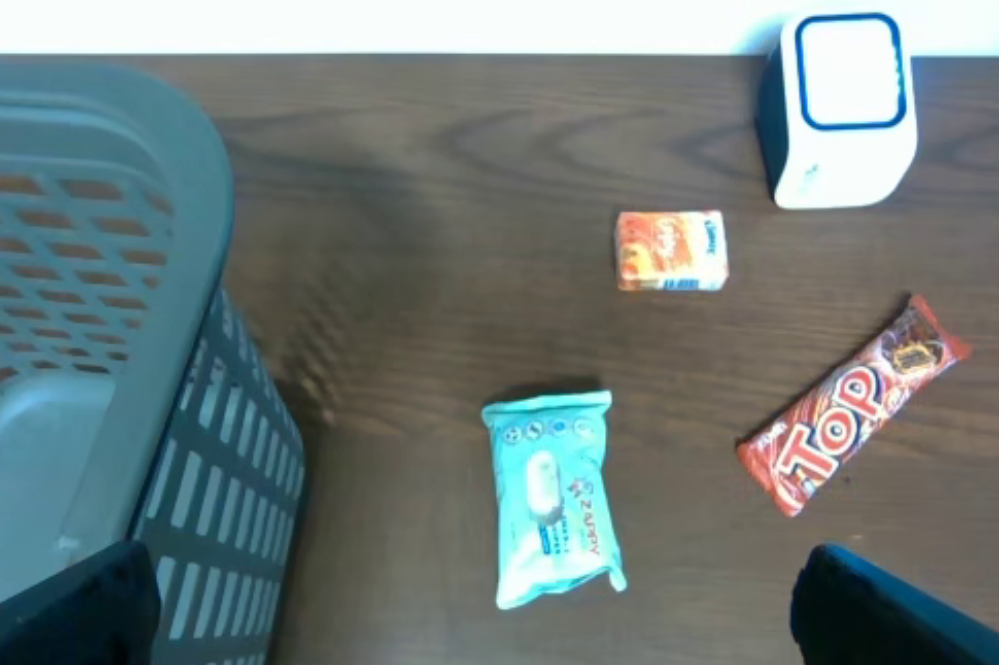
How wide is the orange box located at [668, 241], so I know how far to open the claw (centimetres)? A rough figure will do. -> 8cm
